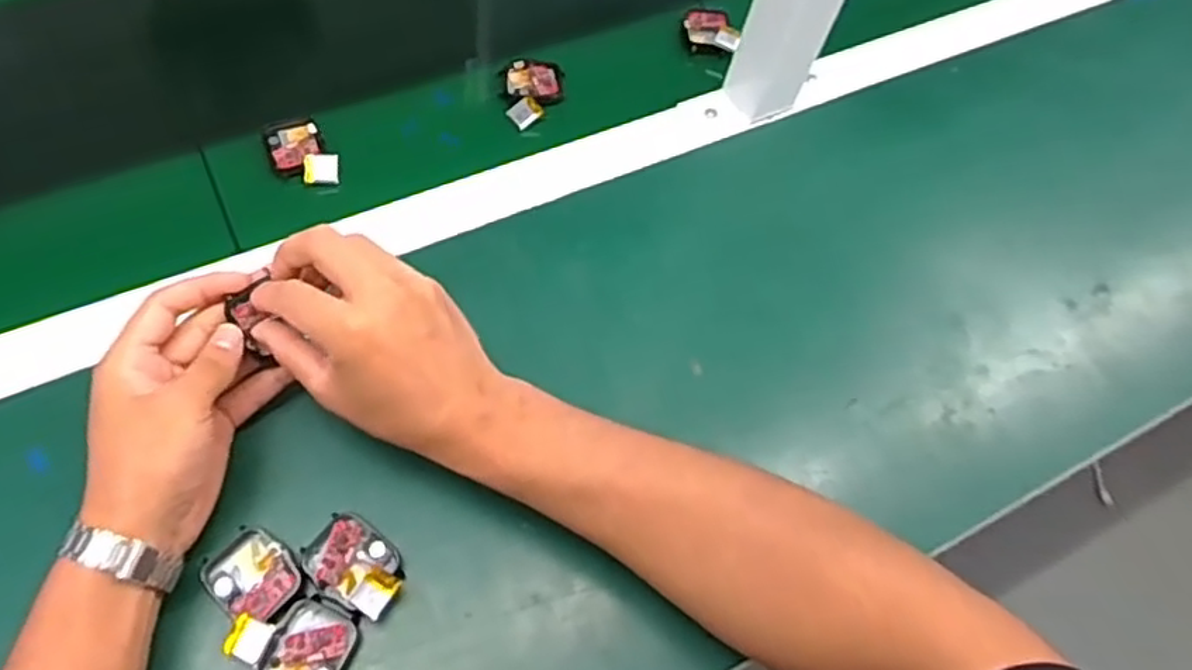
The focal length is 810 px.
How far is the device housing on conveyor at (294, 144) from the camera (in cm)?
55.6
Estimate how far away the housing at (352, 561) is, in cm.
41.1
